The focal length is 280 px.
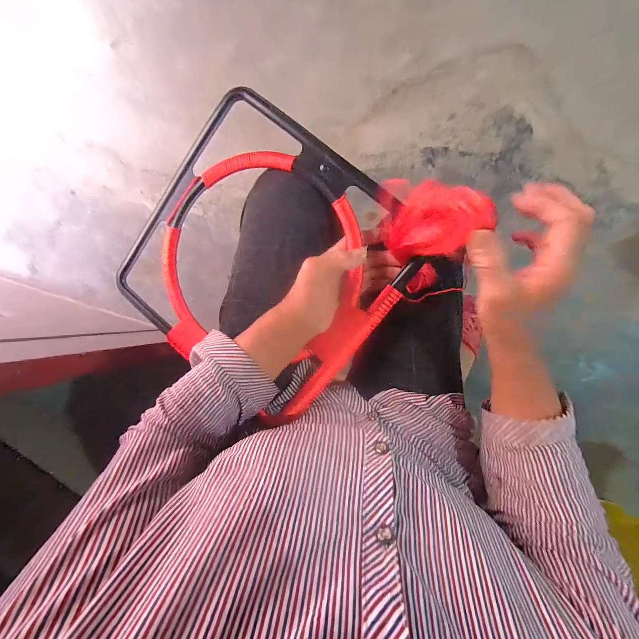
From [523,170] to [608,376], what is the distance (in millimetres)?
538

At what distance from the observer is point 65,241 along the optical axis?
0.917m

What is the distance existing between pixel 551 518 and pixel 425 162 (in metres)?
0.762

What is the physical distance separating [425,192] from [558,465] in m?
0.297

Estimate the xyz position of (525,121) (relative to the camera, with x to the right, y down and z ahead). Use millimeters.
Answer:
(513, -494, 701)

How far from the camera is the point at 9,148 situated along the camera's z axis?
1224 mm

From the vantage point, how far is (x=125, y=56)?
0.847m

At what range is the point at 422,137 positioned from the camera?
2.413ft

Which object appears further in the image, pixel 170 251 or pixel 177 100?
pixel 177 100

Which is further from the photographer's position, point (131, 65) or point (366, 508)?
point (131, 65)

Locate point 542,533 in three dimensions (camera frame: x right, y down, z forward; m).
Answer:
(0.213, 0.205, 0.269)

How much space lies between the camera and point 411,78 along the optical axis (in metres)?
0.754

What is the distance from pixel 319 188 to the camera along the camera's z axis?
1.125 ft

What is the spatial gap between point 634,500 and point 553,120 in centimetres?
92.8

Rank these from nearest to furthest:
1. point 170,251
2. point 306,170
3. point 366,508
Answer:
point 366,508
point 306,170
point 170,251

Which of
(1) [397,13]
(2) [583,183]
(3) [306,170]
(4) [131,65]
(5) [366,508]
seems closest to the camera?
(5) [366,508]

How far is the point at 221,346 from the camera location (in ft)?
1.076

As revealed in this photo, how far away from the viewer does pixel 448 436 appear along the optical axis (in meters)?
0.346

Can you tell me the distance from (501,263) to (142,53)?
1.182m

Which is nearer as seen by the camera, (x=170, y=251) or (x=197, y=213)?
(x=170, y=251)

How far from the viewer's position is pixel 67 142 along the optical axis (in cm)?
93.3

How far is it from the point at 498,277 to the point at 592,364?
680 millimetres

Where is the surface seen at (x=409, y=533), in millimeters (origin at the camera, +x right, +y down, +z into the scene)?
(91, 215, 283)
